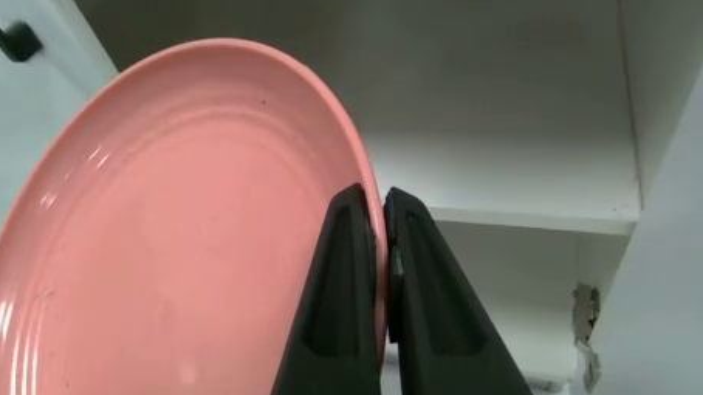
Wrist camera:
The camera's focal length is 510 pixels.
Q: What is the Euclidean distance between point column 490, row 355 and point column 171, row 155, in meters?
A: 0.130 m
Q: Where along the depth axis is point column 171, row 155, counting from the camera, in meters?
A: 0.170 m
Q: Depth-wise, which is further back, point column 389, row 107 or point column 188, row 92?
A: point column 389, row 107
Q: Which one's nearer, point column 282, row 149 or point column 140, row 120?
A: point column 282, row 149
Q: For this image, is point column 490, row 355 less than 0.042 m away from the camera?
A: no
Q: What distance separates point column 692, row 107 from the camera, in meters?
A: 0.275 m
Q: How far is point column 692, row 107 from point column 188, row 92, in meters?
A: 0.260 m
